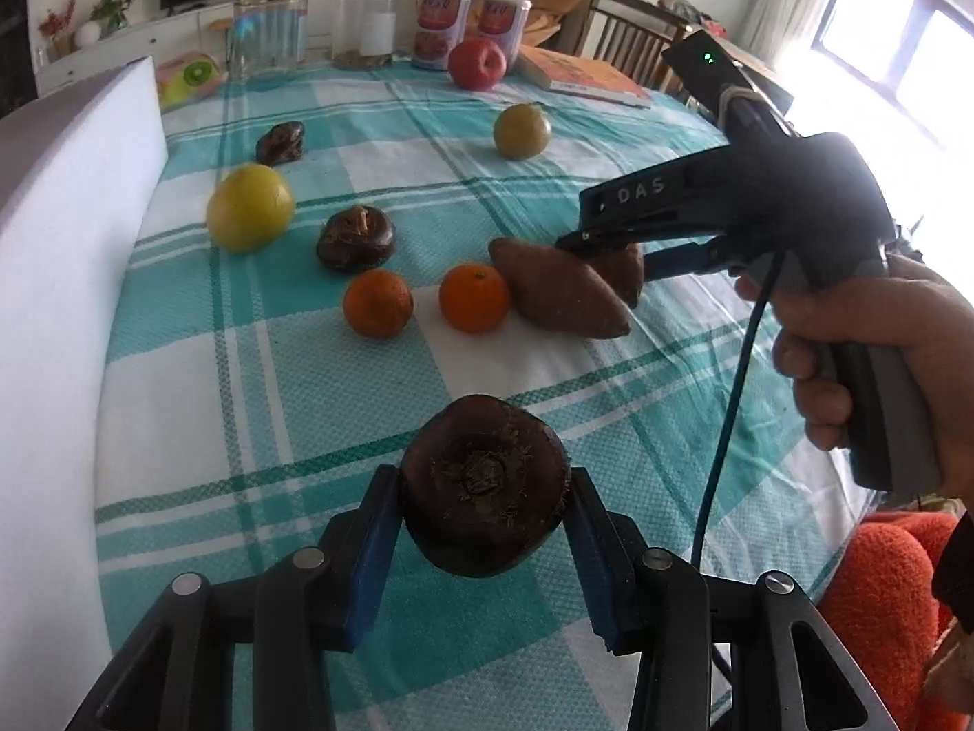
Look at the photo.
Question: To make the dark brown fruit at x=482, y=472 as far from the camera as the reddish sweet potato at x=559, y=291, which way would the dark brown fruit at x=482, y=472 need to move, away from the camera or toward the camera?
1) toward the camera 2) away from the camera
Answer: 2

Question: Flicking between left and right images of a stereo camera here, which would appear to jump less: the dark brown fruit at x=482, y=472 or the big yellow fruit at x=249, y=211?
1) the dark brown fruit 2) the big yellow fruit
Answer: 2

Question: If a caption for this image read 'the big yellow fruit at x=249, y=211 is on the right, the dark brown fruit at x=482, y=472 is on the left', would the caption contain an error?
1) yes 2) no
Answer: 1

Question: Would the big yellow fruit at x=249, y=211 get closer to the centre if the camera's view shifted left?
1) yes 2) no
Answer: 1

